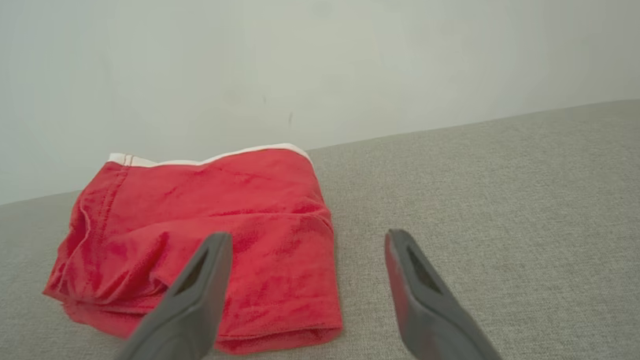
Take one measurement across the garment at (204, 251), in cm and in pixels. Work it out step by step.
True span ≈ 16.7 cm
Edge pixels: (56, 260), (333, 245)
Span in the image = √((333 - 56)² + (260 - 245)²) = 277 px
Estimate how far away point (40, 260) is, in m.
0.345
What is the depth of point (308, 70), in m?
0.583
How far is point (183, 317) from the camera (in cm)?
8.1
